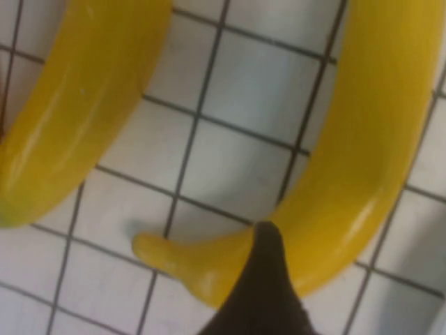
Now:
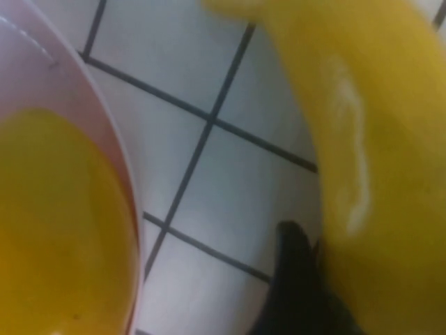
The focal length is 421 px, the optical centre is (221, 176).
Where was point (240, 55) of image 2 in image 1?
out of view
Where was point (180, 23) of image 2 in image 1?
out of view
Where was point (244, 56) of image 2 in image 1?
out of view
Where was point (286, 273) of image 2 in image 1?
on the gripper
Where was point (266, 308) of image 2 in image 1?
on the gripper
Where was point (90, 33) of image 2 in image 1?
out of view
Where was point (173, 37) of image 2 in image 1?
out of view
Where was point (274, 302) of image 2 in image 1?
on the gripper
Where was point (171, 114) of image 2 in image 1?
out of view
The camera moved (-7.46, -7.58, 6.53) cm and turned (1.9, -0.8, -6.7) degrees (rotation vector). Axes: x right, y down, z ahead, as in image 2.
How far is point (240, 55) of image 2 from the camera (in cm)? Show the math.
Same point in image 1: out of view, so can't triangulate
Depth by eye: about 15.7 cm
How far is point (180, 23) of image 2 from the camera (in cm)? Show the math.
Same point in image 1: out of view, so can't triangulate
Depth by eye: about 16.1 cm
